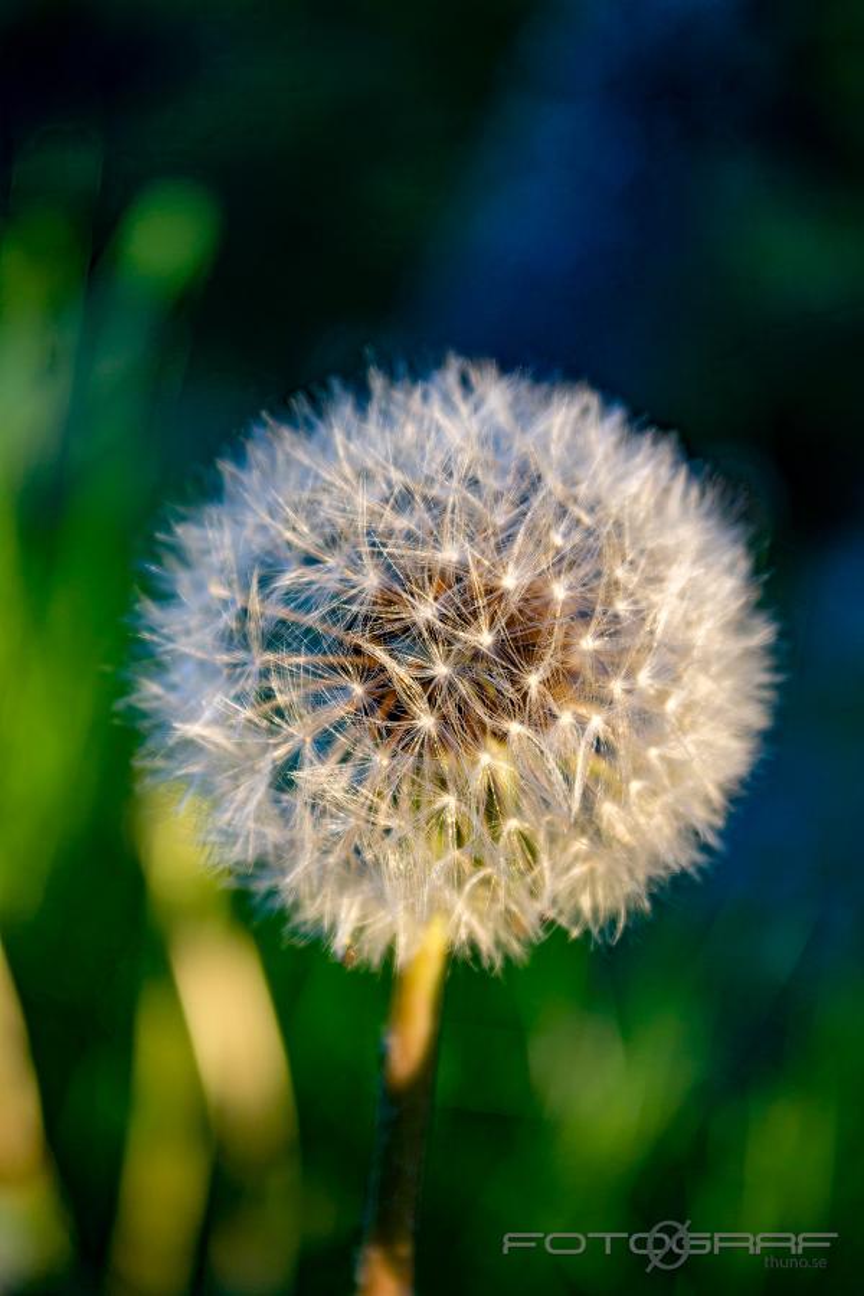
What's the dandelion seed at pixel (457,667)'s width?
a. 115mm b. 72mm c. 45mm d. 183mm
c.

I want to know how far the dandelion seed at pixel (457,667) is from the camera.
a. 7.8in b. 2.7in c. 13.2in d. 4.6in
d.

